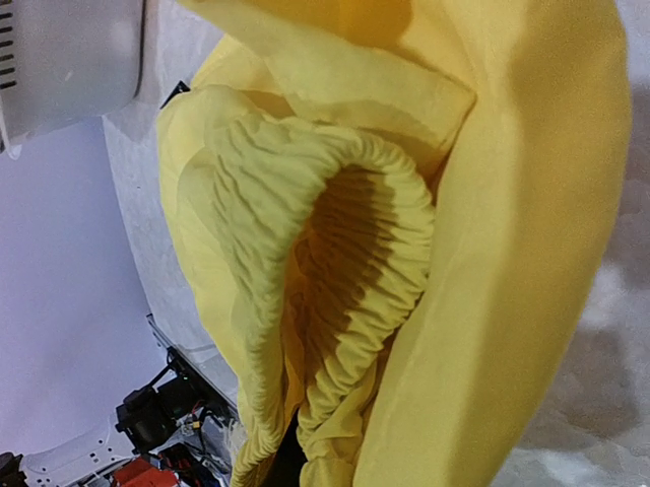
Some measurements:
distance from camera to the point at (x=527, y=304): 6.9 cm
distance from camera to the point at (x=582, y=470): 10.9 cm
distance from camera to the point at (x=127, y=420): 40.2 cm
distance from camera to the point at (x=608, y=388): 9.6 cm
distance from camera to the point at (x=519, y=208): 7.0 cm
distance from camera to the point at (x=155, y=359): 68.7 cm
